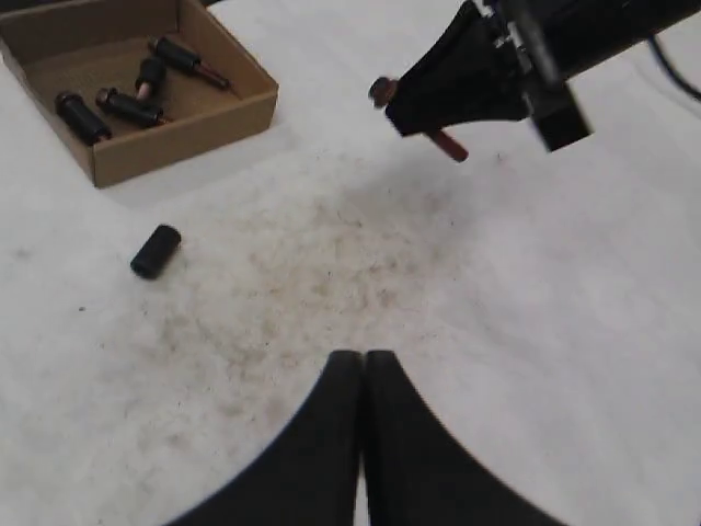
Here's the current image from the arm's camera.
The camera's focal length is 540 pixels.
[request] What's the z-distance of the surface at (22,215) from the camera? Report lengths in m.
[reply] That's 0.343 m.
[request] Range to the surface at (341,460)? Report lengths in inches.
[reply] 3.0 in.
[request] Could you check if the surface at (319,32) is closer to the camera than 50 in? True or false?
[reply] true
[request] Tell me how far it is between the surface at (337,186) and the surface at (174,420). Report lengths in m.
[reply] Approximately 0.215 m.
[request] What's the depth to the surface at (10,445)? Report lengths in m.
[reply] Close to 0.269 m.
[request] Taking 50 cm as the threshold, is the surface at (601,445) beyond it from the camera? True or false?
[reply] false
